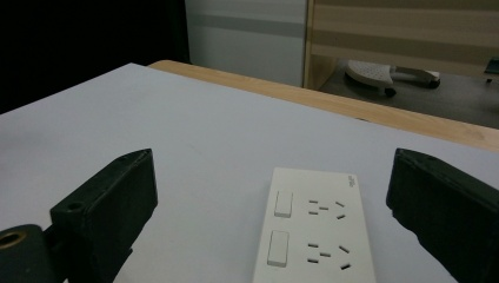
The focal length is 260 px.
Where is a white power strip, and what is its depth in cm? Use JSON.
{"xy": [314, 250], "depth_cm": 19.5}
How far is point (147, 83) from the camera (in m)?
0.534
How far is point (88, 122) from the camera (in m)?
0.419
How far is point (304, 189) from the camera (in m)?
0.244
